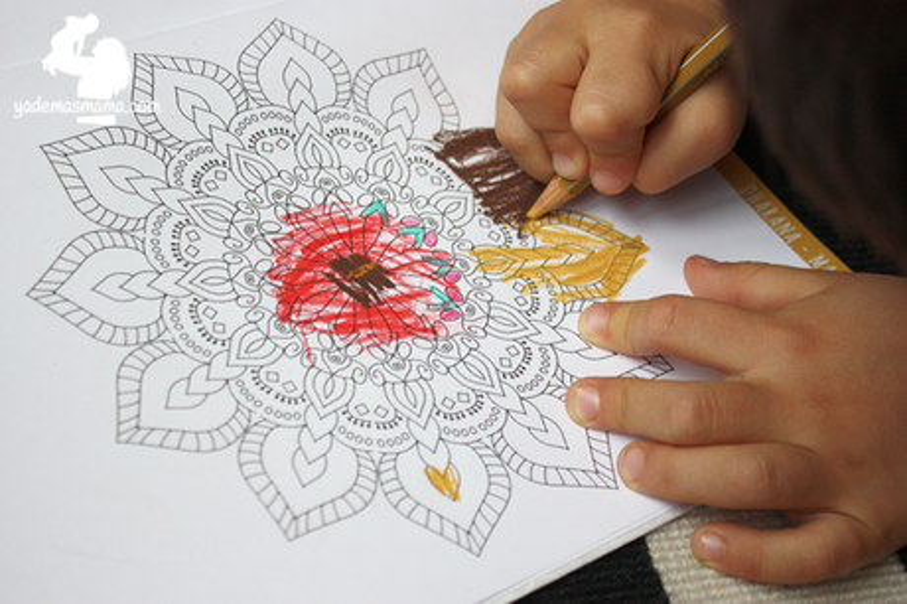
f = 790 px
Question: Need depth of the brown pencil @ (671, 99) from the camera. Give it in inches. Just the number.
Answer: 8

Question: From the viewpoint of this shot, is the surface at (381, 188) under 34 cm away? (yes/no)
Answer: Yes

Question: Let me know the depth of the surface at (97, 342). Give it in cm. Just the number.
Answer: 17

